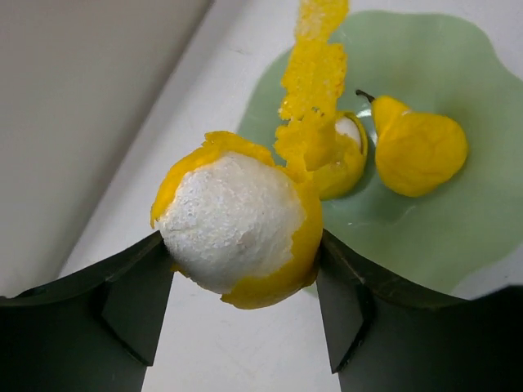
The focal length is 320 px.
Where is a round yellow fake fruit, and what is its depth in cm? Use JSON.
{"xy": [238, 216], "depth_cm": 11.2}
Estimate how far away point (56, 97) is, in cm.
32.2
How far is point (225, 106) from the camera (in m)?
0.365
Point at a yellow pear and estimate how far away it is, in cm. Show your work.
Position in the image: (421, 150)
Edges: (389, 187), (415, 112)
Size in pixels = √((415 − 389)² + (187 − 112)²) = 79 px
Real size ≈ 6.0 cm
Depth = focal length × real size ÷ size in pixels = 320 × 6.0 ÷ 79 = 24.3 cm
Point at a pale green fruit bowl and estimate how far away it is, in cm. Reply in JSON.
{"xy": [466, 229], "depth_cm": 26.7}
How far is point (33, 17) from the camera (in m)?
0.263
